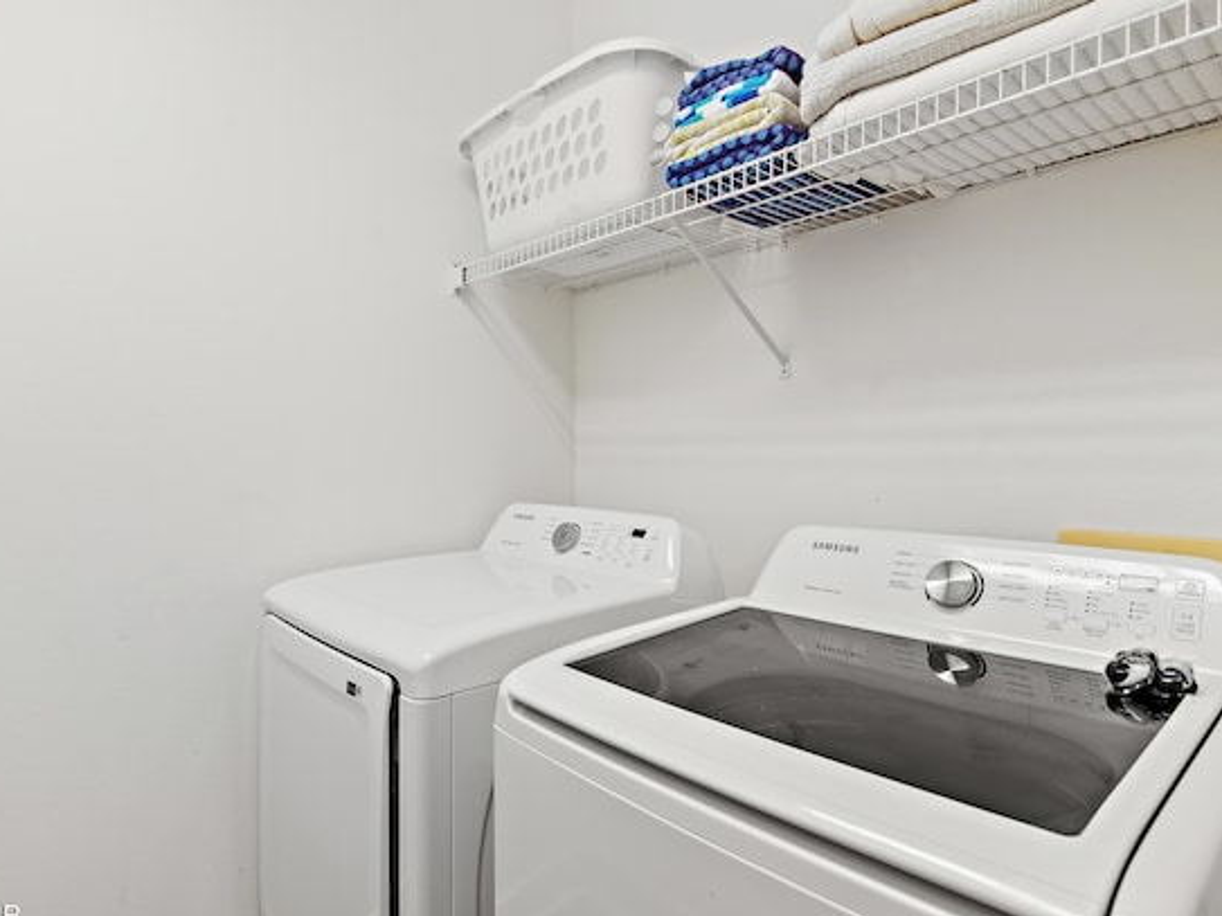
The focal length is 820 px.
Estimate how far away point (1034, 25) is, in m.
0.92
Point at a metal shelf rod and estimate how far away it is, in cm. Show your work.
Pixel: (734, 298)
Edge pixels: (674, 221), (788, 376)
Apparent size = sqrt((788 - 674)^2 + (376 - 221)^2) = 192 px
True size ≈ 33.9 cm
Distance from the camera = focal length * true size / apparent size = 820 * 33.9 / 192 = 144.8 cm
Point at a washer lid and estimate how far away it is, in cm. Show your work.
Pixel: (892, 746)
Edge pixels: (520, 671), (1155, 806)
Apparent size = sqrt((1155 - 520)^2 + (806 - 671)^2) = 649 px
True size ≈ 61.9 cm
Distance from the camera = focal length * true size / apparent size = 820 * 61.9 / 649 = 78.2 cm
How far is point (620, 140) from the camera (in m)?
1.35
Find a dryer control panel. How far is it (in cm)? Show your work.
Pixel: (590, 541)
Edge pixels: (491, 527), (678, 550)
Apparent size = sqrt((678 - 491)^2 + (550 - 527)^2) = 188 px
True size ≈ 34.6 cm
Distance from the camera = focal length * true size / apparent size = 820 * 34.6 / 188 = 150.9 cm
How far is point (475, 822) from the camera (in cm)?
107.5
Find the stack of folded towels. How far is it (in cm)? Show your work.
Pixel: (734, 115)
Edge pixels: (667, 167), (802, 64)
Apparent size = sqrt((802 - 667)^2 + (167 - 64)^2) = 170 px
True size ≈ 24.9 cm
Distance from the camera = focal length * true size / apparent size = 820 * 24.9 / 170 = 120.1 cm
